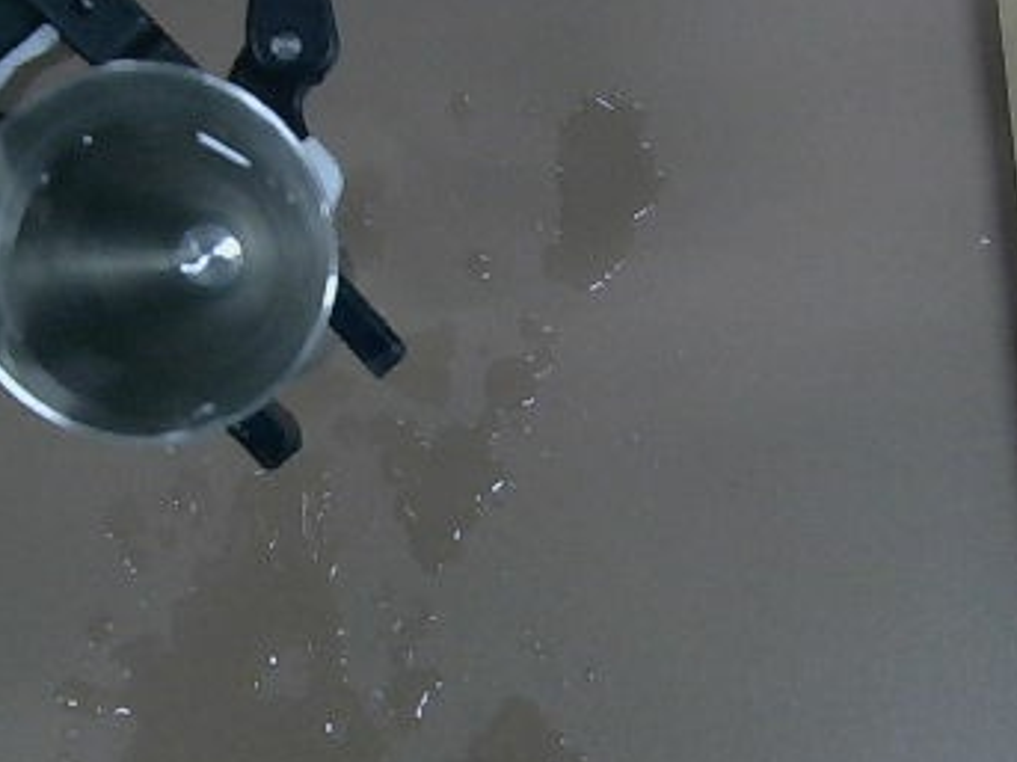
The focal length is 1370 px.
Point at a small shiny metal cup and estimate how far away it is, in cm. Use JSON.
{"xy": [152, 253], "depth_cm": 18.2}
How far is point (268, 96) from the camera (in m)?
0.221
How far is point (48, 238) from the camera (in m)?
0.179
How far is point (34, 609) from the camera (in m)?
0.375
